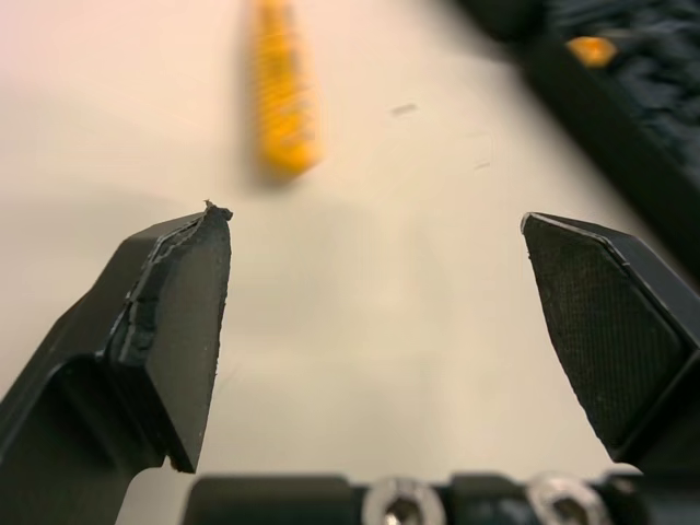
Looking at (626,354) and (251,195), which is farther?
(251,195)

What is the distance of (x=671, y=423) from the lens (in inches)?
2.32

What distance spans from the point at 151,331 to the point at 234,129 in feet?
0.375

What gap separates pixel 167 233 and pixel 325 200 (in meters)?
0.083

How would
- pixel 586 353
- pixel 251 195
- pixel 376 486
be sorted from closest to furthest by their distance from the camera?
pixel 376 486, pixel 586 353, pixel 251 195

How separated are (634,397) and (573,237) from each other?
0.029 metres

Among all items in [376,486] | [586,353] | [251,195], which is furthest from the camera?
[251,195]

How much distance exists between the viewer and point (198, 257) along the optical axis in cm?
7.4

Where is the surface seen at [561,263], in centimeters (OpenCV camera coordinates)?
(4.1, 0.0, 8.3)

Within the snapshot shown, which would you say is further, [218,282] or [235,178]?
[235,178]

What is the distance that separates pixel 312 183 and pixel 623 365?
113 mm

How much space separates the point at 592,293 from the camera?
72mm

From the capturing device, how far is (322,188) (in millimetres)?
153

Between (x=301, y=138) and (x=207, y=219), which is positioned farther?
(x=301, y=138)

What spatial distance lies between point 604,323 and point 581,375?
1.2cm

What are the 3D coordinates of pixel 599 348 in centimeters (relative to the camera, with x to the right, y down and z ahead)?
(4.1, 1.4, 7.0)

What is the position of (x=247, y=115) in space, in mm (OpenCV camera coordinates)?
(-38, -54, 160)

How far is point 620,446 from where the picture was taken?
66 mm

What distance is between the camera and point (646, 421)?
6.1cm

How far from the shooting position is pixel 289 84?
6.57 inches

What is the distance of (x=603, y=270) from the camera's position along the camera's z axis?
7.0 cm

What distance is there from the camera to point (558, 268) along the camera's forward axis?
85 mm
